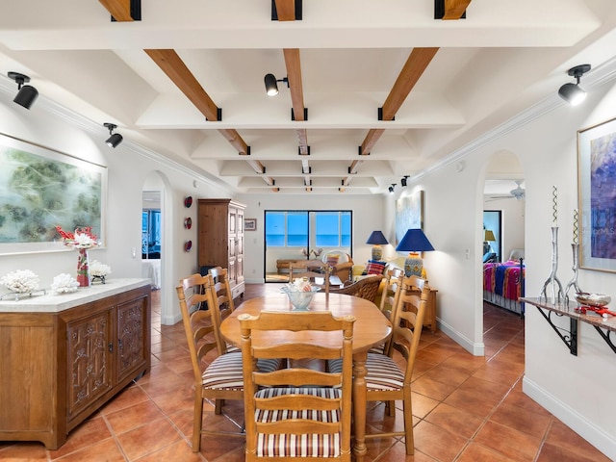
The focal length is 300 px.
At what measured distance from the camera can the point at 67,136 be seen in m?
2.52

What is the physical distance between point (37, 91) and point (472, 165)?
3.91 meters

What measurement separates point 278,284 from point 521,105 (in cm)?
648

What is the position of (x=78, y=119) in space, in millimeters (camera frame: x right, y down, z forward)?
(-1995, -966, 2580)

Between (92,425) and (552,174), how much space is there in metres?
3.87

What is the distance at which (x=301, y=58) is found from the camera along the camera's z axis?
2.26m

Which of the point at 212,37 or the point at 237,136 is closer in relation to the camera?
the point at 212,37

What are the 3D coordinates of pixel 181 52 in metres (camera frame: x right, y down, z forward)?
(-0.93, -1.31, 2.18)

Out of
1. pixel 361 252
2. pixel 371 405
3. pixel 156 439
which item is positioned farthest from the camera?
pixel 361 252

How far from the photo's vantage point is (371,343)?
62.7 inches

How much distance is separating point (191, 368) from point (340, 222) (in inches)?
239

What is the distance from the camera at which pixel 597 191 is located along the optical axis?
75.0 inches

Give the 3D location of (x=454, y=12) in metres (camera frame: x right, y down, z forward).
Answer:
(0.68, -1.01, 1.37)

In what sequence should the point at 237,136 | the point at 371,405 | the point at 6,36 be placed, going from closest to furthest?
the point at 6,36, the point at 371,405, the point at 237,136

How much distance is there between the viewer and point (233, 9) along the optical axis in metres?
1.46

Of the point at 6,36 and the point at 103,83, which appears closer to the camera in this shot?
the point at 6,36

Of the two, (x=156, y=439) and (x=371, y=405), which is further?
(x=371, y=405)

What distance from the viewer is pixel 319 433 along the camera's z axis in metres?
1.32

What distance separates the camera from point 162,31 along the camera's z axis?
147 cm

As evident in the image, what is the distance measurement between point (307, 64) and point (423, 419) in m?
2.84

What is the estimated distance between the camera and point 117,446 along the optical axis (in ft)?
6.27

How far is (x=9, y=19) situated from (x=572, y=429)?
4.14 metres

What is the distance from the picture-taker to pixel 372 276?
11.6 feet
